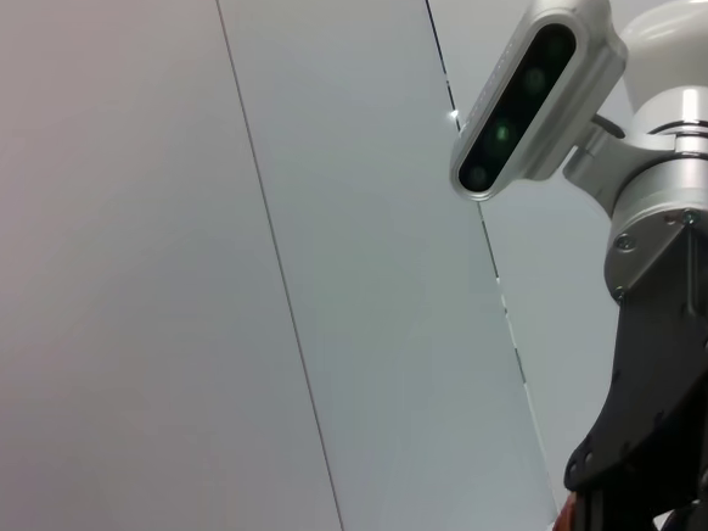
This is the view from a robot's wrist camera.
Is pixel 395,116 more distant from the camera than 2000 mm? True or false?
False.
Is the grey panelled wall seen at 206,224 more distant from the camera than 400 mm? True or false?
True.
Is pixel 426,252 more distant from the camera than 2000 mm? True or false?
False.
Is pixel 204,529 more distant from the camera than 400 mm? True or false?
True.
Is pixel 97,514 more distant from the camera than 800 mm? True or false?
False.
